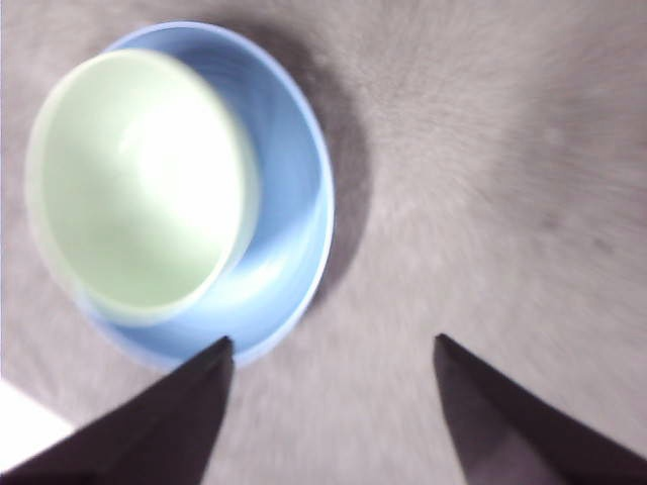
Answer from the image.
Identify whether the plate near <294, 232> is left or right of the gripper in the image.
left
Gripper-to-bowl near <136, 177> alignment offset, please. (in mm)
120mm left, 7mm up
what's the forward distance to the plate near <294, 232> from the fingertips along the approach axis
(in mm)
around 136mm
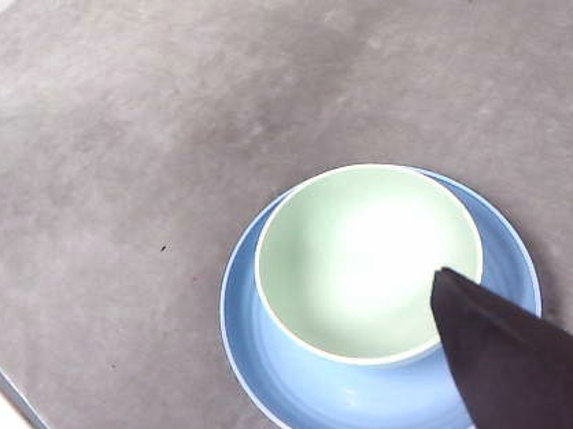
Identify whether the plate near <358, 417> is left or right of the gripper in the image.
right
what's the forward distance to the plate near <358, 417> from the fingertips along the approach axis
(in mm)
around 183mm
